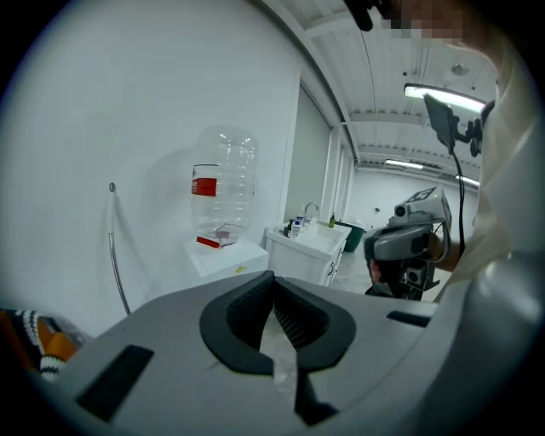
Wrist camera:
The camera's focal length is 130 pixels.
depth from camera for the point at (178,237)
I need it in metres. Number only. 0.515
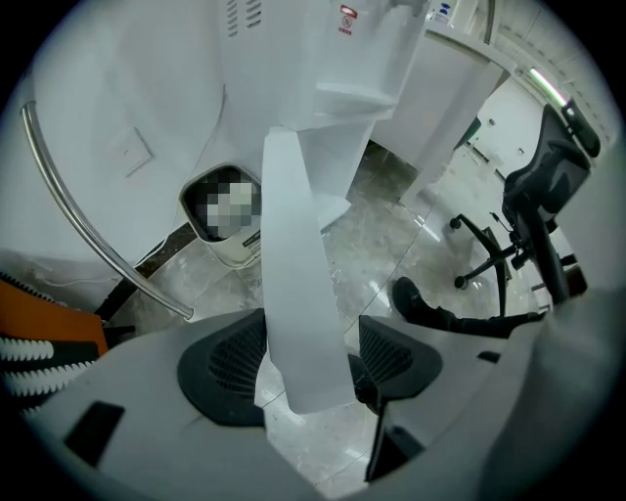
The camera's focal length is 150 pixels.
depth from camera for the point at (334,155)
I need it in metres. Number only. 0.444
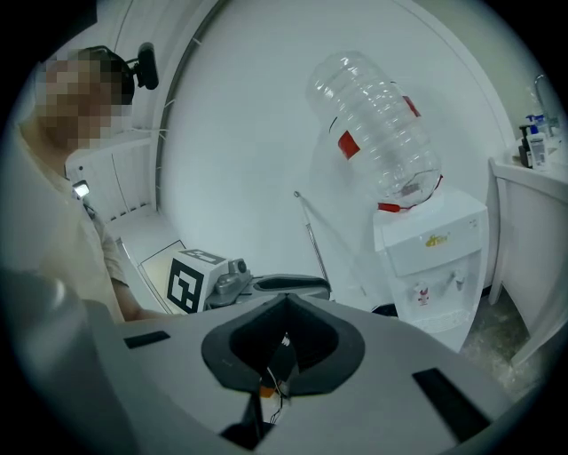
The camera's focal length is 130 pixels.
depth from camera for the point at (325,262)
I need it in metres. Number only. 0.763
